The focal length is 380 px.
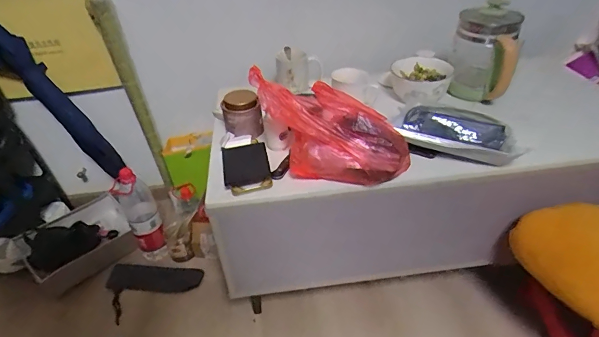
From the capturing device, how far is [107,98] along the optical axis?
42.91 inches

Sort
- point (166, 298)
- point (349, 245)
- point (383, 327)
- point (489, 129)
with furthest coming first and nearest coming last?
point (166, 298)
point (383, 327)
point (349, 245)
point (489, 129)

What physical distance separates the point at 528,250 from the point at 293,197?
48.6cm

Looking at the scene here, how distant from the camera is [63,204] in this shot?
1246 millimetres

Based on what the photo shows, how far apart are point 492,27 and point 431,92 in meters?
0.18

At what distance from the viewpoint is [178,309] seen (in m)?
0.98

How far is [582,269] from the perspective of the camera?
28.44 inches

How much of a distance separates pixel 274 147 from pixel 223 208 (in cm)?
17.5

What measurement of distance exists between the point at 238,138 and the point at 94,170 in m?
0.66

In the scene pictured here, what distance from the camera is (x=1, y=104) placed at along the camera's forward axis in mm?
1059

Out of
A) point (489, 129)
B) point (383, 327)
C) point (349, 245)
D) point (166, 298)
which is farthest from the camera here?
point (166, 298)

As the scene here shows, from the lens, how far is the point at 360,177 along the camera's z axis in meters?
0.70

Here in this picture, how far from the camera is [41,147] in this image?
45.65 inches

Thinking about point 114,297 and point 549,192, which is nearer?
point 549,192

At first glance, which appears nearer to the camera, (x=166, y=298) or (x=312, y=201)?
(x=312, y=201)

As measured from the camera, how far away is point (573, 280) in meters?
0.73

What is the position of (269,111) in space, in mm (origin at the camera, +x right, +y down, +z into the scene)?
(-56, -107, 714)

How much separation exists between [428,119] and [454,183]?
0.13 meters

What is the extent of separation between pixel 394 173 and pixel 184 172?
0.72 metres

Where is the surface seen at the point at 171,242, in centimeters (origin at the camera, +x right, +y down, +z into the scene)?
(-36.2, 20.9, 108.7)

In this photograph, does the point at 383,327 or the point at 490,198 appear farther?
the point at 383,327

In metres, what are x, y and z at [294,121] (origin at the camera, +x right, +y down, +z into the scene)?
(-0.010, -0.085, 0.698)

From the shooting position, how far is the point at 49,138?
113.5cm
